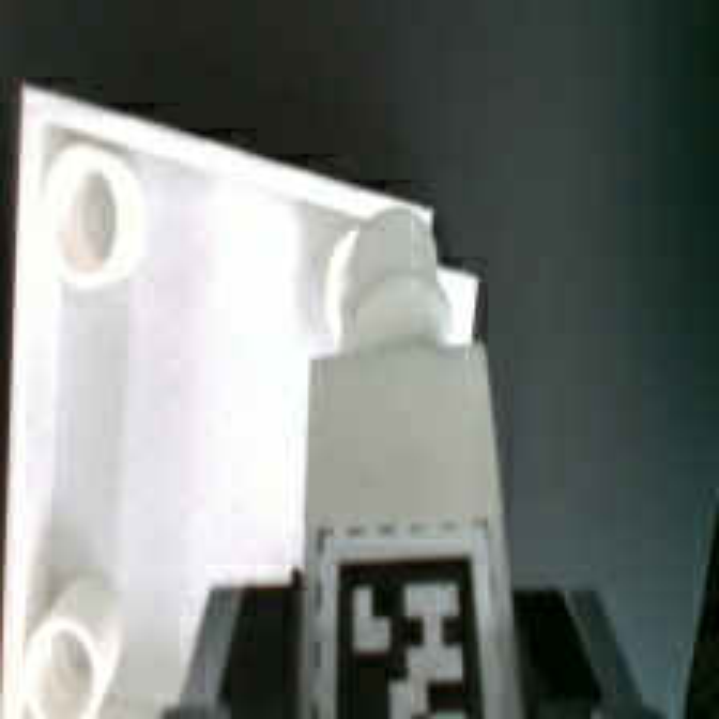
[request] Tell me which of the spot at x=30, y=589 and the spot at x=637, y=444 sits nearer to the lens. Reply in plain English.
[reply] Should be the spot at x=30, y=589.
[request] If you measured straight from the spot at x=592, y=232 to the spot at x=502, y=142 with a ruler, what would you get in cm? Reply in plain English.
[reply] About 5.2 centimetres.
[request] Depth of the spot at x=502, y=142 from the viewer in cm? Reply in plain English.
[reply] Maybe 24.4 centimetres.
[request] How far is the spot at x=592, y=232 from where the picture was taken in cm? Reply in plain English.
[reply] That's 25.1 centimetres.
[request] What's the range from the camera to the spot at x=640, y=579 in cm? Reply in plain English.
[reply] Roughly 27.0 centimetres.
[request] The spot at x=483, y=235: less than 10 centimetres from camera? Reply YES or NO.
[reply] NO
[request] Quick check: how far is the spot at x=640, y=579 from the spot at x=483, y=235 in cm? Reply in plain English.
[reply] About 13.6 centimetres, straight-line.
[request] What's the spatial distance between the spot at x=637, y=444 and the spot at x=30, y=589 in cm? Reply in plain English.
[reply] approx 29.4 centimetres
